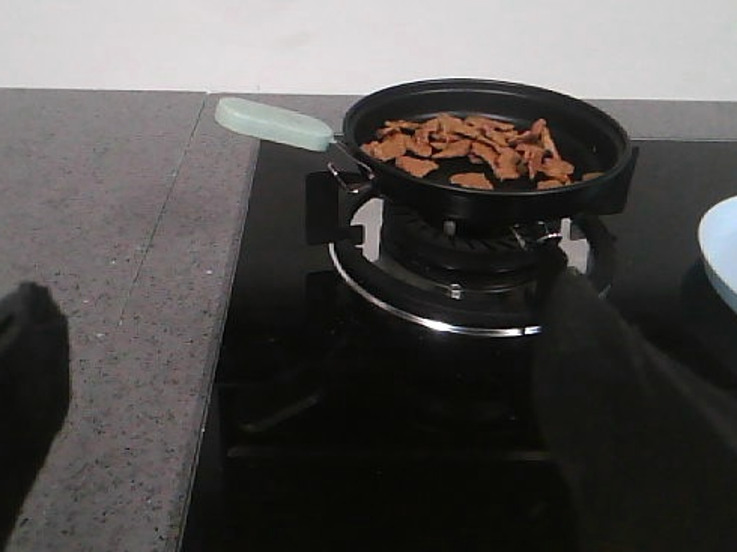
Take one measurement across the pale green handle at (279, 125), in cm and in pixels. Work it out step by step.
True span ≈ 6.5 cm
Opposite edges: (215, 110), (334, 138)
Span in pixels = √((334 - 215)² + (138 - 110)²) = 122 px
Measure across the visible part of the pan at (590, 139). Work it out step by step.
True span ≈ 19.4 cm
Opposite edges: (272, 141), (634, 163)
Span in pixels = √((634 - 272)² + (163 - 141)²) = 363 px
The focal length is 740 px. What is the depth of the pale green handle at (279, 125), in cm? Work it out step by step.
Distance from the camera = focal length · true span / span in pixels = 740 · 6.5 / 122 = 39.4 cm
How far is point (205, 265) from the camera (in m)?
0.464
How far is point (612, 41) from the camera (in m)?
0.691
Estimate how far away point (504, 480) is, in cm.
32.2
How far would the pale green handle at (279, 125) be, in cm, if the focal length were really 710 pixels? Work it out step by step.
Distance from the camera = focal length · true span / span in pixels = 710 · 6.5 / 122 = 37.8 cm
